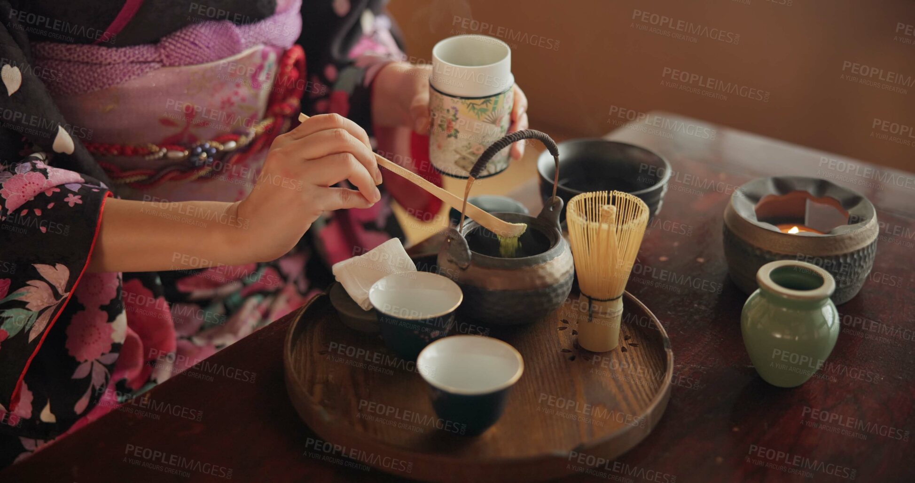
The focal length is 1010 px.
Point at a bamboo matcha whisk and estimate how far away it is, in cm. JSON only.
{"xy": [604, 259], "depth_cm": 66.4}
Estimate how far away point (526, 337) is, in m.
0.705
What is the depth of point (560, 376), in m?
0.671
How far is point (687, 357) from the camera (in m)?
0.703
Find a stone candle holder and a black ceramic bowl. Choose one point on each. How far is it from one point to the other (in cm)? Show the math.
Stone candle holder: pixel (810, 234), depth ~ 71.6 cm
Black ceramic bowl: pixel (605, 170), depth ~ 84.9 cm
Offset across the image ~ 13.7 cm
Depth offset = 84.9 - 71.6 = 13.3 cm
Total distance = sqrt(offset across the image**2 + depth offset**2) = sqrt(13.7**2 + 13.3**2) = 19.1 cm
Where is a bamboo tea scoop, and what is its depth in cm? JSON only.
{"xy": [452, 198], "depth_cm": 72.7}
